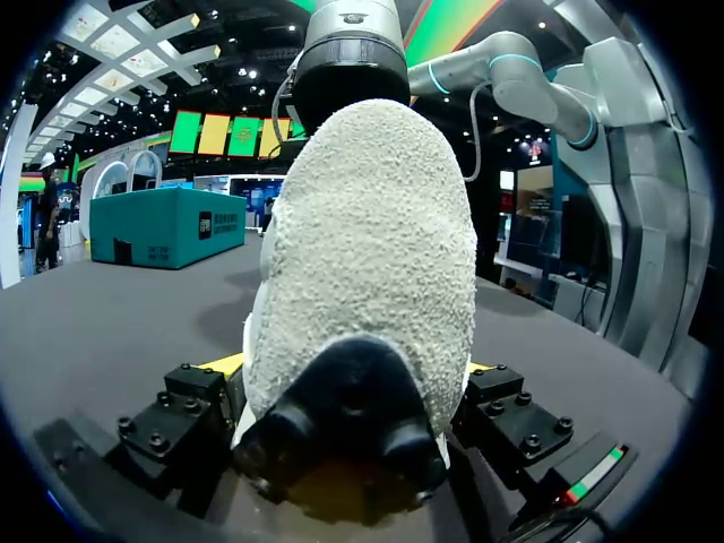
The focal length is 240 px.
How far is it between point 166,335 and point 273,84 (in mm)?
6260

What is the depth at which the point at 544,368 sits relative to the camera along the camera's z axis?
0.141 metres

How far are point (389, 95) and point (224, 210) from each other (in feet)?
1.670

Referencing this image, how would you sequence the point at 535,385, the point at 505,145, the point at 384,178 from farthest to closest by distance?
1. the point at 505,145
2. the point at 535,385
3. the point at 384,178

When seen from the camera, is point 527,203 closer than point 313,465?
No

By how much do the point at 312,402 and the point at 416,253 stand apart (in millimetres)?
48

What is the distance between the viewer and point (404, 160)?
0.220ft

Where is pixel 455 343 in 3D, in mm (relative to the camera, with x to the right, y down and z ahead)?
(30, 21, 64)

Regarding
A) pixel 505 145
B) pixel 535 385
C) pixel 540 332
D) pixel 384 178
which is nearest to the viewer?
pixel 384 178

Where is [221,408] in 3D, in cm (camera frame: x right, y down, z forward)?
(-4.9, 5.1, 6.8)

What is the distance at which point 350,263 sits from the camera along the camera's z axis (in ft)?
0.206

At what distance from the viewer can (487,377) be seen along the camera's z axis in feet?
0.256

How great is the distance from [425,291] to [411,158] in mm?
41

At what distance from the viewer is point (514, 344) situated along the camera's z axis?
18.8cm

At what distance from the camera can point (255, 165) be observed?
5.009m

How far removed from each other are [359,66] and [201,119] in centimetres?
650.8

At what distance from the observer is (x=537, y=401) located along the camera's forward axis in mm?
105

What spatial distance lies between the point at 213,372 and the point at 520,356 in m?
0.223

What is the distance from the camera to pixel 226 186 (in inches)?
193.12

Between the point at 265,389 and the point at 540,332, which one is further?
the point at 540,332

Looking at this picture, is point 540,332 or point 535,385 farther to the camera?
point 540,332

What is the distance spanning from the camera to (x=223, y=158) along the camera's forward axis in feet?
15.500

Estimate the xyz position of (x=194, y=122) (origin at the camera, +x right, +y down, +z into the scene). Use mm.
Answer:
(-3871, -3582, 3969)
